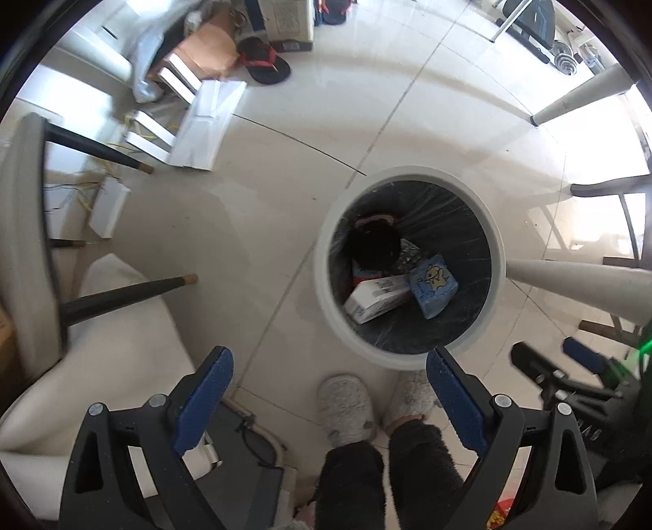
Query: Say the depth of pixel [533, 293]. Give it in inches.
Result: 21.8 in from the camera.
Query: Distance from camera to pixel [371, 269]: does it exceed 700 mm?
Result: No
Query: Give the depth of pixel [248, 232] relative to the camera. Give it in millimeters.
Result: Pixel [248, 232] sits about 529 mm away.
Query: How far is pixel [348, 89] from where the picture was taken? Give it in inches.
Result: 19.5 in, roughly.
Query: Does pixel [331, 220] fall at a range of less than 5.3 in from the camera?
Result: No
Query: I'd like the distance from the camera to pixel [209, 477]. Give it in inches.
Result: Looks like 13.5 in.
